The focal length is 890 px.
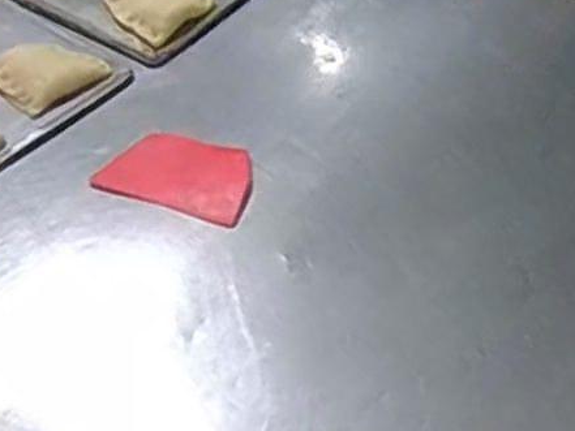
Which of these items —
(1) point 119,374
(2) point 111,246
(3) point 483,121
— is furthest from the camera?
(3) point 483,121

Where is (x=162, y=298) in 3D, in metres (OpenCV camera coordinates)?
(-0.106, 0.070, 0.773)

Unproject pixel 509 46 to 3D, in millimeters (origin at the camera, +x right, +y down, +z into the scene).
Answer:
(263, -201, 1028)

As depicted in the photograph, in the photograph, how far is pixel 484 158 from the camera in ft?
2.820

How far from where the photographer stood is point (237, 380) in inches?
28.49

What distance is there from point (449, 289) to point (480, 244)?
0.054 metres

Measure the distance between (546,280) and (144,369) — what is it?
352 millimetres

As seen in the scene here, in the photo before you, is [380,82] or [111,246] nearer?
[111,246]

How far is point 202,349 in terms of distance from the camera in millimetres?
744

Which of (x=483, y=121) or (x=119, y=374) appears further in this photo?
(x=483, y=121)

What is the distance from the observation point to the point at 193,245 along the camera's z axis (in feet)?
2.662

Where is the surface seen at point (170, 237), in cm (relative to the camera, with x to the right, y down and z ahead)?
(-10.5, 1.9, 81.6)

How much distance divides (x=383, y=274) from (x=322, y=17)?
38.9 centimetres

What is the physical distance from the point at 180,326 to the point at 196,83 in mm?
328

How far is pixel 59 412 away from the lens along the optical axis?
2.324 feet

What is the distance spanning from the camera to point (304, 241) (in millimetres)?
806

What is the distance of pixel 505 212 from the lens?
81.3 centimetres

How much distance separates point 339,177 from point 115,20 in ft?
1.268

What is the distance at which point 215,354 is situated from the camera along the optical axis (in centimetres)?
73.9

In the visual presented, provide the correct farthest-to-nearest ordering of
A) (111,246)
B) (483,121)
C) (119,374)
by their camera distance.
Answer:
1. (483,121)
2. (111,246)
3. (119,374)

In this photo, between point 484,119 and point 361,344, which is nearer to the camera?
point 361,344

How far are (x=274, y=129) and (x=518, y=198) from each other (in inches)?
10.07

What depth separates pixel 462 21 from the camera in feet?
3.455
